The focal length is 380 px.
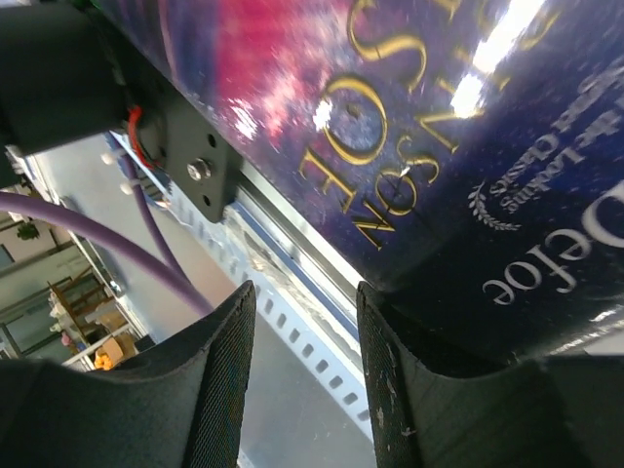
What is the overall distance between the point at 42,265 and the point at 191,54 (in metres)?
5.201

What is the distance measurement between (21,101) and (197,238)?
120 millimetres

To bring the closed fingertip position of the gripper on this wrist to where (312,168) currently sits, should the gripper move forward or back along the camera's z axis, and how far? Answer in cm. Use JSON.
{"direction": "back", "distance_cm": 3.6}

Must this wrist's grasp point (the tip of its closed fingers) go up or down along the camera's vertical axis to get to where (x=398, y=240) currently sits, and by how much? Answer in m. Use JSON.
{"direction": "up", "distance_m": 0.019}

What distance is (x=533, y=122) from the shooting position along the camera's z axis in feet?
0.216

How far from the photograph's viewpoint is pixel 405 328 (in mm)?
95

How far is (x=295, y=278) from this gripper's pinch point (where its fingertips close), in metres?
0.038

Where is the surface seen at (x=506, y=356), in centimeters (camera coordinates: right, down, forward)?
(5.0, 3.1, 9.5)

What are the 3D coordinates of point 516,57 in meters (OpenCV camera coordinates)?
(0.034, -0.030, 0.063)

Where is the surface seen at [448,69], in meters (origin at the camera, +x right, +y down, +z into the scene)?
(0.026, -0.031, 0.072)

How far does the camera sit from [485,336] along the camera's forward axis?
0.320 ft

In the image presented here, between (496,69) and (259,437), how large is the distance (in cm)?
40.8

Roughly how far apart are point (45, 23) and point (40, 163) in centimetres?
45.3

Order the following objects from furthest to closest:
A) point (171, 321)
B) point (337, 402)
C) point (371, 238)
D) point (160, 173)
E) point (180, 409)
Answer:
point (171, 321) > point (160, 173) > point (337, 402) > point (371, 238) > point (180, 409)

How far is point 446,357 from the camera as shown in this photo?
0.076 meters

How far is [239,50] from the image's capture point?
0.363 feet

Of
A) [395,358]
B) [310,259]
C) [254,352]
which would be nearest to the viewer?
[395,358]

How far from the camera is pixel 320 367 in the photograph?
0.709 feet

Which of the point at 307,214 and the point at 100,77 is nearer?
the point at 307,214

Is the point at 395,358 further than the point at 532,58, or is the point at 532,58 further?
the point at 395,358

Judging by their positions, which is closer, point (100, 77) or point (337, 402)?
point (100, 77)

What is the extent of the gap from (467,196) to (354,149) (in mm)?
31

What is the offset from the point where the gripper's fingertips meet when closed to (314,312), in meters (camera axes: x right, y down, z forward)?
(0.004, 0.018, 0.042)

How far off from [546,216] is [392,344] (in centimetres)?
4.2

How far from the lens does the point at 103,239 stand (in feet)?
0.562

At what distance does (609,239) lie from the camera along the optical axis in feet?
0.217

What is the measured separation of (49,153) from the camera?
477 mm
